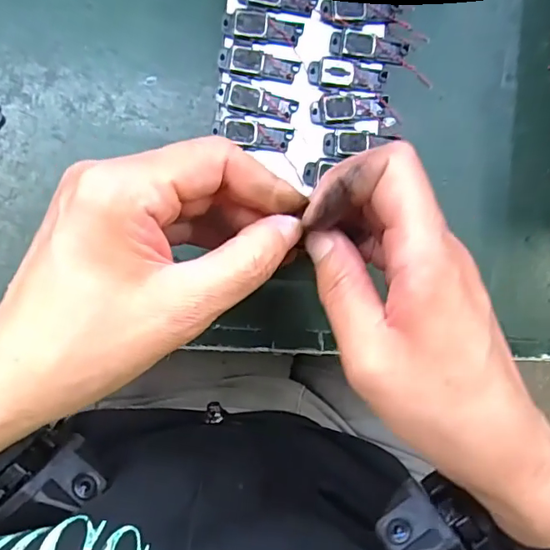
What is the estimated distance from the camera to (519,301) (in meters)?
0.316

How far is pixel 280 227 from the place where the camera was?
0.202 meters

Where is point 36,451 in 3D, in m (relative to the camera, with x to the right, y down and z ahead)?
(-0.104, 0.077, 0.227)

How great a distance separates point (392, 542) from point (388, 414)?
0.071m

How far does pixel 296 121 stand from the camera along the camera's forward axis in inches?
10.27

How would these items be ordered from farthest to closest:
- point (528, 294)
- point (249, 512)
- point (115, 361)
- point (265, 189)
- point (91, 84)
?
1. point (528, 294)
2. point (91, 84)
3. point (249, 512)
4. point (265, 189)
5. point (115, 361)

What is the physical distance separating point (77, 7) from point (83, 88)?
1.75 inches

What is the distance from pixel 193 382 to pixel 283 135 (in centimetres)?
23.4

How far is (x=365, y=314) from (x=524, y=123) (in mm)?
197

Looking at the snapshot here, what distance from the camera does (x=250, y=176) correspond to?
19.3cm

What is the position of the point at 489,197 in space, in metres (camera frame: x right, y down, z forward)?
(0.128, -0.046, 0.311)

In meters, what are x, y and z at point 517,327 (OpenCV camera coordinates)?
(0.147, 0.032, 0.315)

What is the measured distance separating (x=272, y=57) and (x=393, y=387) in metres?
0.170

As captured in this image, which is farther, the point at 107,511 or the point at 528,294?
the point at 528,294

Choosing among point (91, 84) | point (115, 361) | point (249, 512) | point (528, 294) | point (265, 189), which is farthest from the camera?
point (528, 294)

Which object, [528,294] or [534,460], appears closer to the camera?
[534,460]

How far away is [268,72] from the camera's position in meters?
0.258

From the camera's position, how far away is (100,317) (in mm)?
170

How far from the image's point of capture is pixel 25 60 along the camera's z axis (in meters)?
0.282

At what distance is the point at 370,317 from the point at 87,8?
23.3cm

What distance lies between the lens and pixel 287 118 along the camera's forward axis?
0.260m

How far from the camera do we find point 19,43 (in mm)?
282

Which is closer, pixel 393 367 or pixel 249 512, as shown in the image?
pixel 393 367
